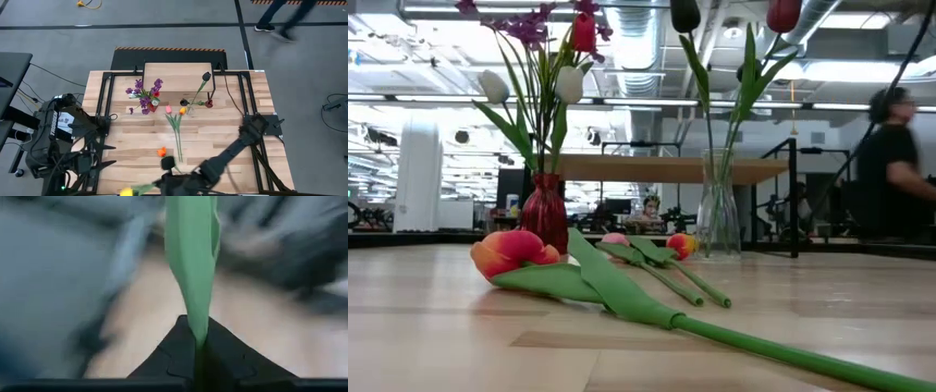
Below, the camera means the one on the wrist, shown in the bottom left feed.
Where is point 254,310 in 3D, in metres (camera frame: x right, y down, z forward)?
(0.150, 0.031, 0.488)

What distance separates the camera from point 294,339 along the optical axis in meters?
0.475

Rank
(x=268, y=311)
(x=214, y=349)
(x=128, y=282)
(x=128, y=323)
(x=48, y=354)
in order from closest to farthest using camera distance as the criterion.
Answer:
(x=214, y=349) < (x=48, y=354) < (x=128, y=323) < (x=128, y=282) < (x=268, y=311)

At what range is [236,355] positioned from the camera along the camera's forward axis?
7.1cm

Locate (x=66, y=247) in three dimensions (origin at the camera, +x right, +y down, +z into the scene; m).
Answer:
(-0.190, -0.082, 0.449)

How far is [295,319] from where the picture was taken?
50.7cm

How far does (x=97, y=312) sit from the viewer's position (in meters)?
0.393

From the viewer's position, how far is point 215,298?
48.0 cm

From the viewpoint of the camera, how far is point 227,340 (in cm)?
8.1

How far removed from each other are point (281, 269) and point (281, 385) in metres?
0.535

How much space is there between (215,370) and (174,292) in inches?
15.18

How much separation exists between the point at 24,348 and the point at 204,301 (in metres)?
0.332

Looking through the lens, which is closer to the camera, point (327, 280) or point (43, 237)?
point (43, 237)

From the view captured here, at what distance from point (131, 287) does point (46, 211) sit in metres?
0.232

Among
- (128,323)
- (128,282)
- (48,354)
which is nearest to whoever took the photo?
(48,354)

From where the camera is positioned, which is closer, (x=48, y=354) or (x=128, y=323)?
(x=48, y=354)

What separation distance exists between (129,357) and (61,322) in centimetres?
11.0

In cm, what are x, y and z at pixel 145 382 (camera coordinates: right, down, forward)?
(-0.4, 1.2, 3.6)

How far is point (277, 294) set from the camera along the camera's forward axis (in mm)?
533

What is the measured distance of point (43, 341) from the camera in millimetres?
351

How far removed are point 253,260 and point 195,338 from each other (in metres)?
0.469

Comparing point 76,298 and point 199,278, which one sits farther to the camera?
point 76,298

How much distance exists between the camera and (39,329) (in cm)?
35.9
